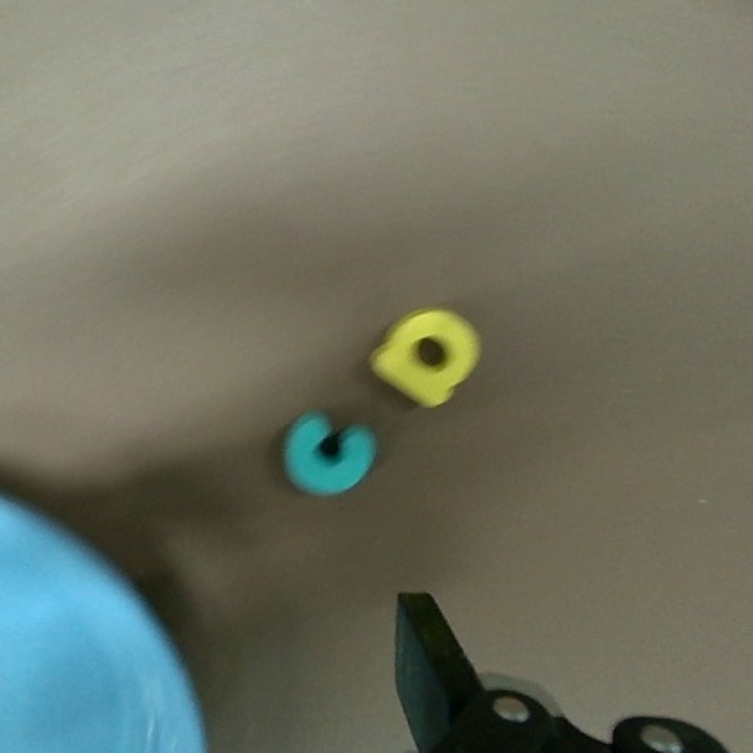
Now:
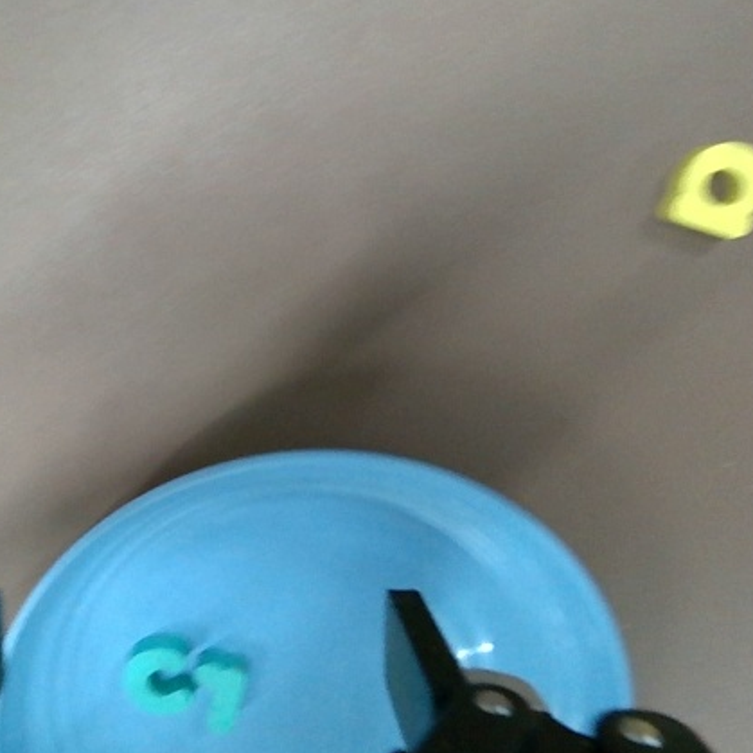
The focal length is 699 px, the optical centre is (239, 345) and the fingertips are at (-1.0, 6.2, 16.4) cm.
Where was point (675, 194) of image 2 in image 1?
[386, 346]
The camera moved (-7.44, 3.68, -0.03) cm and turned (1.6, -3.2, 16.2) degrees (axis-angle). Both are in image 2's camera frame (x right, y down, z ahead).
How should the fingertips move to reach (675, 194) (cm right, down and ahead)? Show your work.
In image 1: (386, 346)
Lens distortion: small
With the camera's turn undone = (386, 346) rotated by (-1.6, 3.2, -16.2) degrees = (424, 318)
Disparity in x = 424 − 675 = -251 px
Pixels from centre = 424 − 239 = 185 px
Depth = (focal length × move right − pixels from centre × move ahead) ÷ disparity = (699 × (-7.44) − 185 × (-0.03)) ÷ (-251) = (-5200.56 − (-5.55)) ÷ (-251) = -5195.01 ÷ (-251) = 20.7 cm
Right of the camera ≈ 13.1 cm
Down from the camera ≈ -4.5 cm
From the fingertips = (right, down, depth) − fingertips = (13.1, -4.5, 20.7) − (-1.0, 6.2, 16.4) = (14.1, -10.7, 4.3) cm
If I closed now, would that point be between the fingertips? no
